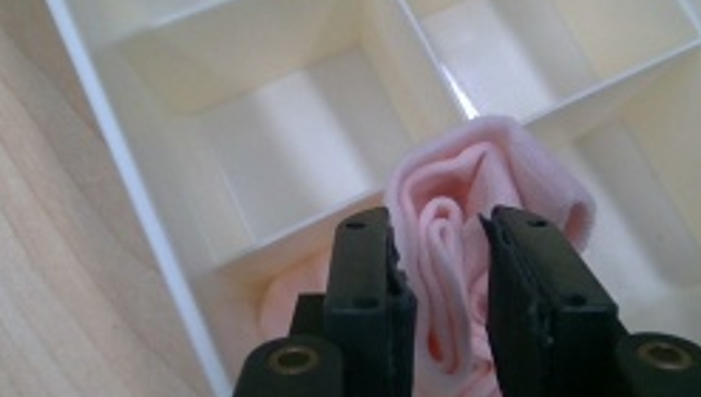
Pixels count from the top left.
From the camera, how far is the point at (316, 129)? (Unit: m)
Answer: I'd say 0.187 m.
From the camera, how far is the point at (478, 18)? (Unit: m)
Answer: I'd say 0.197 m.
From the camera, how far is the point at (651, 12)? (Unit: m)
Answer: I'd say 0.161 m.
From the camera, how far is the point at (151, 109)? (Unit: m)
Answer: I'd say 0.163 m.
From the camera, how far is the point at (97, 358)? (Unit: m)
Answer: I'd say 0.172 m.
